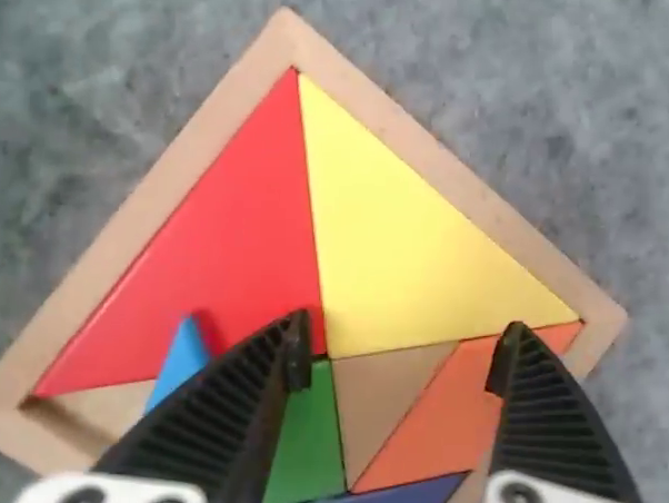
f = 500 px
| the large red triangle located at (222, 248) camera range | 0.122 m |
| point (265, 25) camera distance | 0.124 m |
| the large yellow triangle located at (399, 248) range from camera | 0.127 m |
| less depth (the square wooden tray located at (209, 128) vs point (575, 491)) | Point (575, 491) |
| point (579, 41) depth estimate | 0.136 m |
